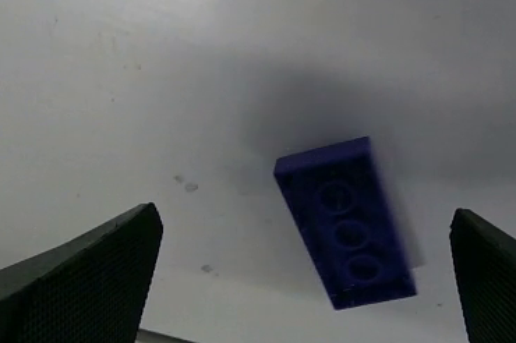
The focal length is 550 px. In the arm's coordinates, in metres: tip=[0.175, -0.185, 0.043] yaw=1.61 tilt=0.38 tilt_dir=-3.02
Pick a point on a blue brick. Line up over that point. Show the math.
Blue brick: at (331, 188)
Going straight down, the gripper lands at: (309, 166)
Error right in the image ≈ 0.008 m
Error up in the image ≈ -0.008 m
Image right, in the arm's axes = (cos(yaw), sin(yaw)) = (cos(1.61), sin(1.61)) = (-0.039, 0.999)
Image up, in the arm's axes = (-sin(yaw), cos(yaw)) = (-0.999, -0.039)
Move = error right × image right + error up × image up = 0.008 × (-0.039, 0.999) + (-0.008) × (-0.999, -0.039) = (0.008, 0.008) m
New position = tip + move = (0.175, -0.185) + (0.008, 0.008) = (0.183, -0.177) m
Distance to move = √(0.008² + 0.008²) = 0.011 m
Lined up already (within 0.02 m)? 0.011 < 0.02, so yes
